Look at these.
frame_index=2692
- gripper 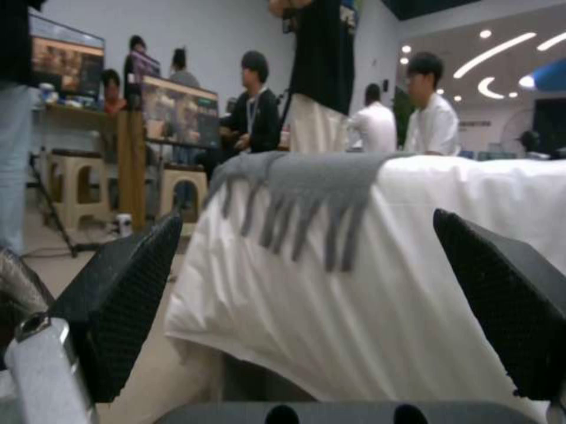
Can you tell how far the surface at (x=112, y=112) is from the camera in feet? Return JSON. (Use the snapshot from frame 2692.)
{"value_ft": 9.2}
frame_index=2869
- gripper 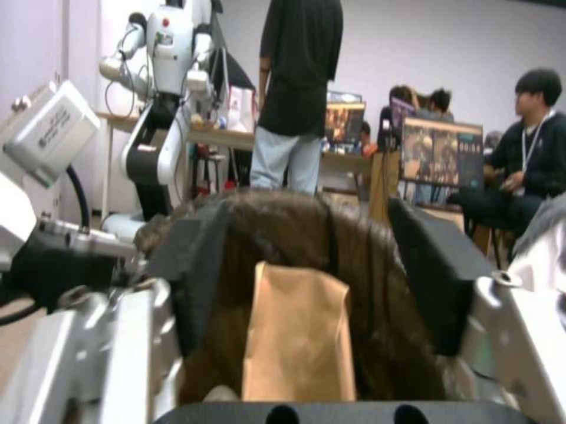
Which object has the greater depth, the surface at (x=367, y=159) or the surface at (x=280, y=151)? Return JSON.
{"value": "surface at (x=367, y=159)"}
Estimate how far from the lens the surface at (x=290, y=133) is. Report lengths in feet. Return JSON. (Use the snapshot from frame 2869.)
{"value_ft": 5.7}
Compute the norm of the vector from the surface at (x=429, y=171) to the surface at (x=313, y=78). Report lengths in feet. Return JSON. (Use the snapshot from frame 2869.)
{"value_ft": 3.2}
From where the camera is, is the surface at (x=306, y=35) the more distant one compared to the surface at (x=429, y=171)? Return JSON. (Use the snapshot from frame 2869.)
{"value": false}
